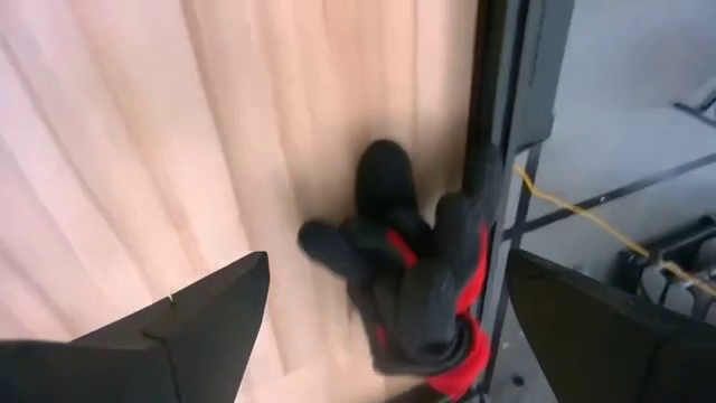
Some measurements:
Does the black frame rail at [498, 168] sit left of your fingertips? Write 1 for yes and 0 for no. 0
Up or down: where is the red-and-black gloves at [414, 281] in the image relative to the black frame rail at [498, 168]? down
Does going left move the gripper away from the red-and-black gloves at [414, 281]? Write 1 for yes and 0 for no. 1
